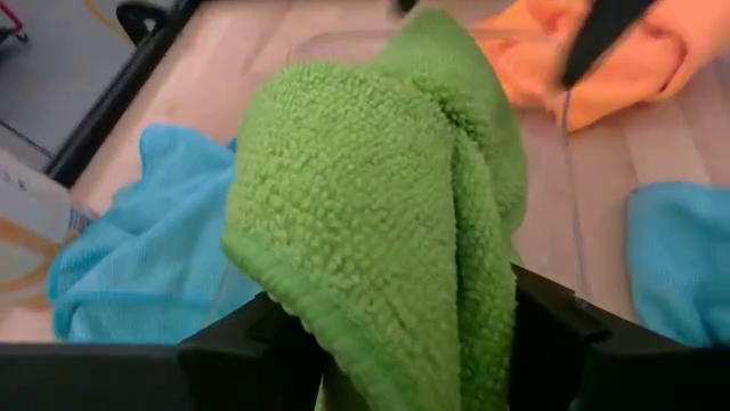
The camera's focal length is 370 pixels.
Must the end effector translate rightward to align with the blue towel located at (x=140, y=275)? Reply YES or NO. NO.
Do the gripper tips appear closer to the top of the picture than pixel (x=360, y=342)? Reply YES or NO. YES.
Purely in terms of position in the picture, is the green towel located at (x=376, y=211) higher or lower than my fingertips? Higher.
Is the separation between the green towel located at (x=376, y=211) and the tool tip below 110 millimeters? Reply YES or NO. YES.
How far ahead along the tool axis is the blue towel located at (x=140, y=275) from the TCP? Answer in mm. ~105 millimeters.
